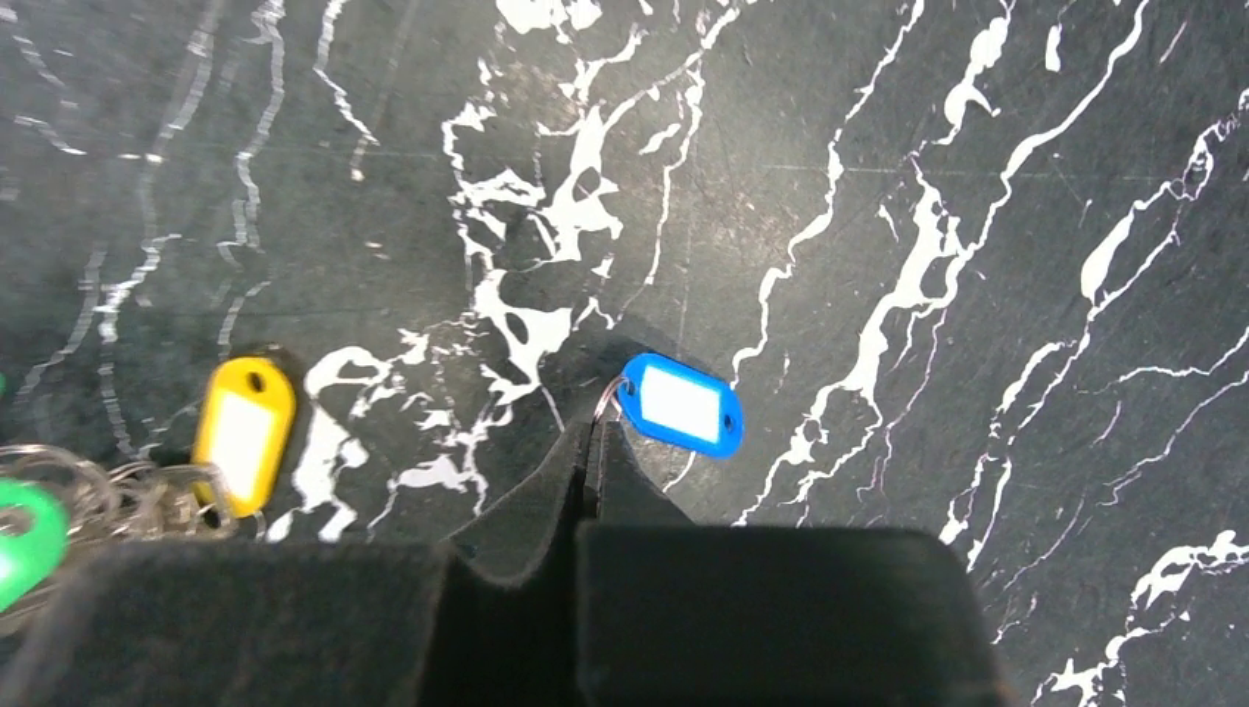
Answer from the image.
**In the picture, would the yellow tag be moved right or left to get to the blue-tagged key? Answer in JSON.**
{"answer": "right"}

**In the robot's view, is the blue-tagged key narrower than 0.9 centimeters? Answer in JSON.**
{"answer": false}

